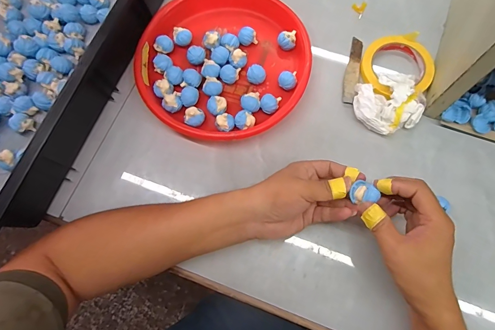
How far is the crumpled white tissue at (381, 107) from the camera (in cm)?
46.3
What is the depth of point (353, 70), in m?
0.498
